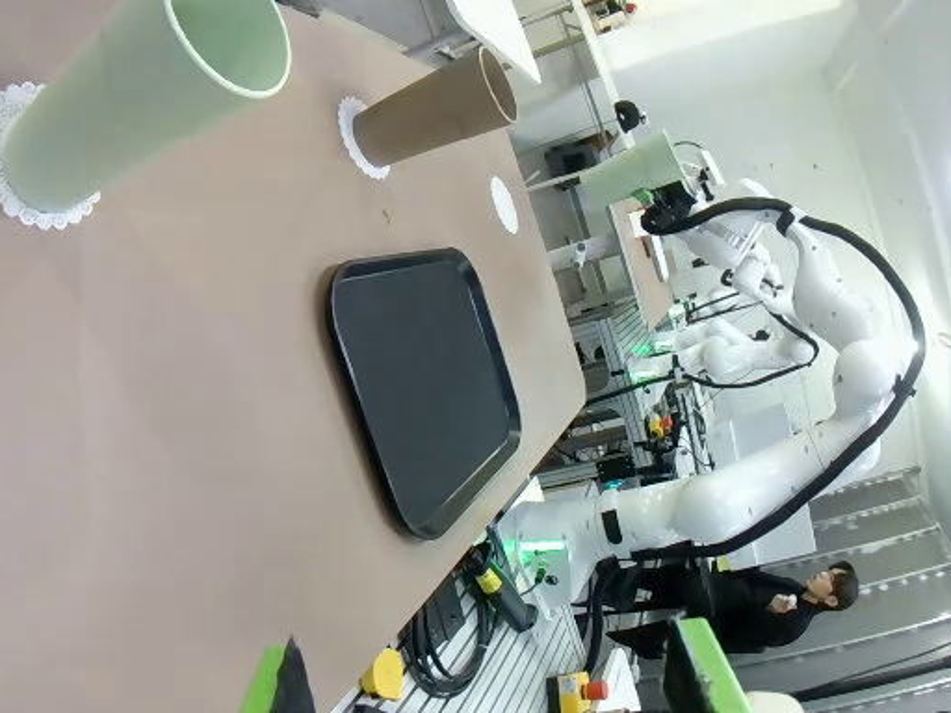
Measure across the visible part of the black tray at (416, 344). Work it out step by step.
Real size ≈ 26.3 cm
Edges: (389, 257), (467, 505)
Apparent size = √((467 - 389)² + (505 - 257)²) = 260 px
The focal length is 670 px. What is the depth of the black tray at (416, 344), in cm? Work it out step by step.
Distance from the camera = focal length × real size / apparent size = 670 × 26.3 / 260 = 67.8 cm
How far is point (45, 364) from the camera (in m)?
0.298
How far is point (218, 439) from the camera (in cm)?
40.9
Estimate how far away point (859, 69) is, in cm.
379.3
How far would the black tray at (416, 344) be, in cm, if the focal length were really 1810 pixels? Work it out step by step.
Distance from the camera = focal length × real size / apparent size = 1810 × 26.3 / 260 = 183.1 cm
